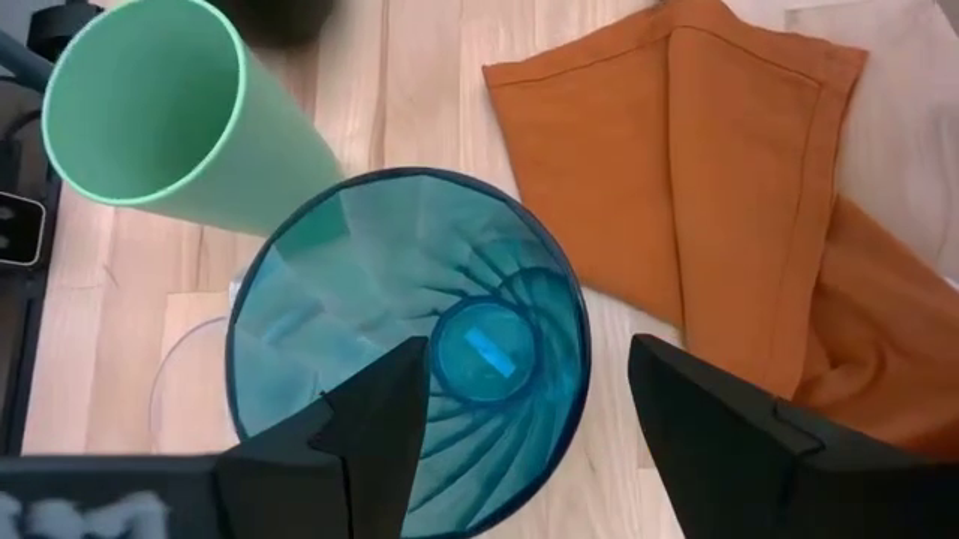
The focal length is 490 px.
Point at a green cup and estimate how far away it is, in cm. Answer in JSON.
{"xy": [143, 105], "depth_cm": 21.3}
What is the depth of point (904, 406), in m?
0.212
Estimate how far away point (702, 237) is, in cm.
24.7
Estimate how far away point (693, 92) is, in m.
0.262
